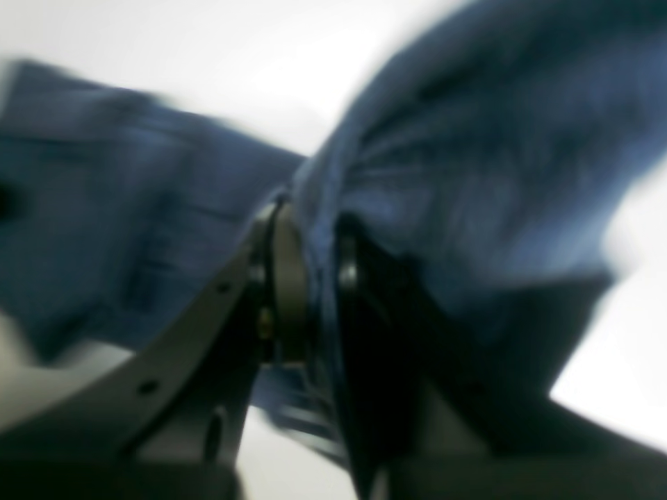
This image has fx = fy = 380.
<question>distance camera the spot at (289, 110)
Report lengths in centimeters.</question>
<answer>Roughly 24cm from the viewpoint.</answer>
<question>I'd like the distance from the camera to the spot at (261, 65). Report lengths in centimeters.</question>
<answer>About 25cm.</answer>
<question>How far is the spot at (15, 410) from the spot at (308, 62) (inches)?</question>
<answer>12in</answer>
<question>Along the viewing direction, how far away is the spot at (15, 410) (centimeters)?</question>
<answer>Depth: 24cm.</answer>
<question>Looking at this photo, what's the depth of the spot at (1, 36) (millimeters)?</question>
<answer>271mm from the camera.</answer>
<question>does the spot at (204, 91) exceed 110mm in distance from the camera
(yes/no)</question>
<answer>Yes</answer>
